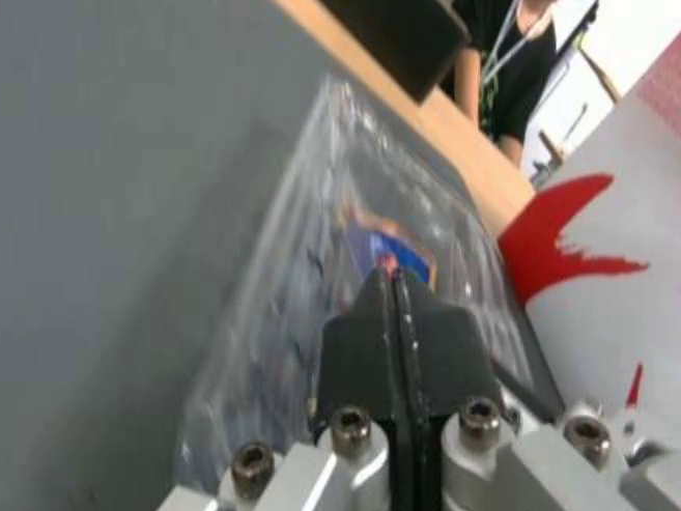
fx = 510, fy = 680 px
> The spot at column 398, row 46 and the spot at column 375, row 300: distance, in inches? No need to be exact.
Roughly 17 inches.
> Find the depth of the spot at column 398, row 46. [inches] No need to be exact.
Roughly 20 inches.
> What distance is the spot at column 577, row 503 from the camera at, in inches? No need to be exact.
Roughly 3 inches.
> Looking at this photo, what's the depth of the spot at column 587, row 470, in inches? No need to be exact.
Roughly 3 inches.
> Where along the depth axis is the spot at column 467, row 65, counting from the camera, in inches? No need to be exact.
Roughly 65 inches.
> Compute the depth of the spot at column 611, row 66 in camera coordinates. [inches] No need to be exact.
Roughly 108 inches.
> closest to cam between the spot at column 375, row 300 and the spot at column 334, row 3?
The spot at column 375, row 300.
